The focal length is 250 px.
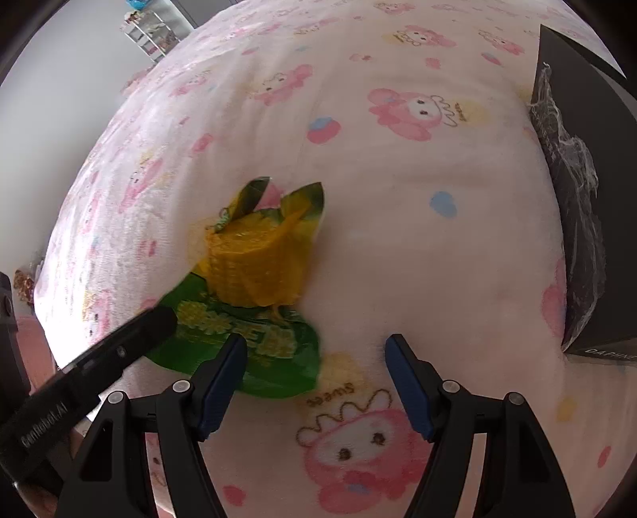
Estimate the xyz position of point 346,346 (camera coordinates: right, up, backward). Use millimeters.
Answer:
(16, -37, -119)

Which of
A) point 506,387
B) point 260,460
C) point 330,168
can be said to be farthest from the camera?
point 330,168

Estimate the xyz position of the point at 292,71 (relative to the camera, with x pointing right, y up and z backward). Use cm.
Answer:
(-2.6, 23.6, -21.5)

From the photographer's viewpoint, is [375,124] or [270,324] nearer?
[270,324]

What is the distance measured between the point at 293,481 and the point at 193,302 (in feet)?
0.387

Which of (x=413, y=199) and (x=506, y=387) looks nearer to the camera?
(x=506, y=387)

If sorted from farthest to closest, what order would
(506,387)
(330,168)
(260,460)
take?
1. (330,168)
2. (260,460)
3. (506,387)

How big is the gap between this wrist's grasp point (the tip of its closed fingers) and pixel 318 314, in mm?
14

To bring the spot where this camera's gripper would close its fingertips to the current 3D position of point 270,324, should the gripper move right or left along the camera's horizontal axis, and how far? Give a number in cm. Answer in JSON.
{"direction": "left", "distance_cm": 2.4}

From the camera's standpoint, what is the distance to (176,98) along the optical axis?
0.911 ft

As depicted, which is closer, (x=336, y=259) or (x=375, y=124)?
(x=336, y=259)

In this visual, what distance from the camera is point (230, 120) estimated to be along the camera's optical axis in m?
0.208

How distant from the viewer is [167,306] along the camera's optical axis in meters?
0.121

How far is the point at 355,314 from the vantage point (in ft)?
0.402

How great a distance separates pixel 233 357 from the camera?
0.312 feet

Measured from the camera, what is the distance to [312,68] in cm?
20.7

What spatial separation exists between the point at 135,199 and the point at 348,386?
27.6cm

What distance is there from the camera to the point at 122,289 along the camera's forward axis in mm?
173

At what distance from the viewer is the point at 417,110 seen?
0.151 meters

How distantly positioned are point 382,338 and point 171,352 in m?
0.119

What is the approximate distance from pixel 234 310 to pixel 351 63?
0.886 feet

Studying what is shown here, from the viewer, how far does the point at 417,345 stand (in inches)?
4.29

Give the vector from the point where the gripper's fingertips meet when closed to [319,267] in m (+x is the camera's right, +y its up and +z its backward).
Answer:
(0.001, 0.039, -0.007)

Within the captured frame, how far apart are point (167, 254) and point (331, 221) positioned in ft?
0.434

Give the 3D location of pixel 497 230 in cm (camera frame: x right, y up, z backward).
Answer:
(10.4, 2.4, -11.0)

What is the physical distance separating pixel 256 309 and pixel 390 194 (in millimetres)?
100

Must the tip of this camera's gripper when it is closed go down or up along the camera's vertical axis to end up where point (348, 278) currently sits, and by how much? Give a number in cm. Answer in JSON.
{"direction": "up", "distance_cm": 3.3}
